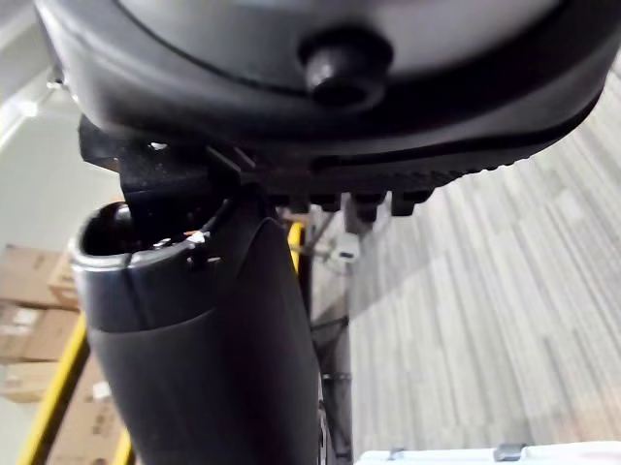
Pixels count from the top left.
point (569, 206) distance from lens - 67 cm
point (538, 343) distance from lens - 69 cm
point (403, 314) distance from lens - 113 cm
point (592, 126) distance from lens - 65 cm
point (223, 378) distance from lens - 6 cm
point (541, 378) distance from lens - 67 cm
